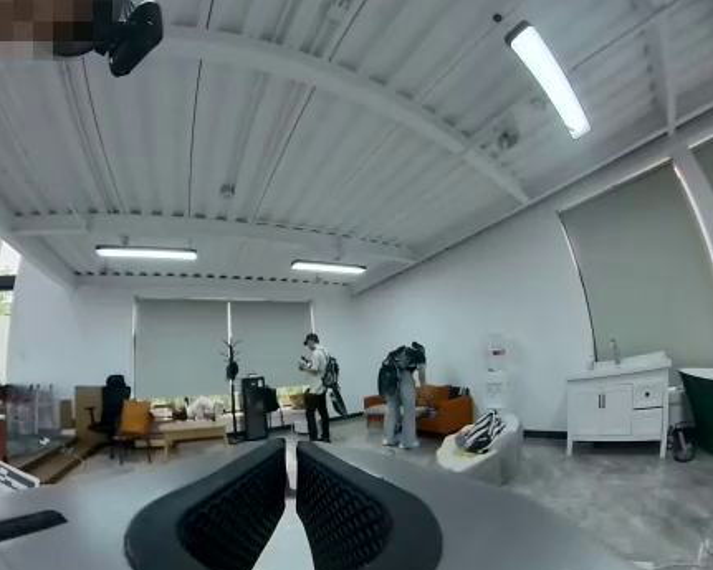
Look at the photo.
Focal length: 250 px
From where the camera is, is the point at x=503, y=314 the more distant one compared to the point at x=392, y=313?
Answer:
No.
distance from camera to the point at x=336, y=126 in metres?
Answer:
The point at x=336, y=126 sits 1.79 m from the camera.
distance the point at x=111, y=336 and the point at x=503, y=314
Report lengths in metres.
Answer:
Measured point to point, the point at x=111, y=336 and the point at x=503, y=314 are 5.86 m apart.
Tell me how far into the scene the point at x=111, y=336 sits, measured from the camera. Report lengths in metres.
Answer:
The estimated depth of the point at x=111, y=336 from the camera is 2.77 m.
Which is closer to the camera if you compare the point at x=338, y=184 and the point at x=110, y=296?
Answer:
Checking the point at x=338, y=184 against the point at x=110, y=296, the one with less depth is the point at x=338, y=184.
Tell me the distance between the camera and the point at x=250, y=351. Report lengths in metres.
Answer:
The distance between the lens and the point at x=250, y=351 is 4.06 m.
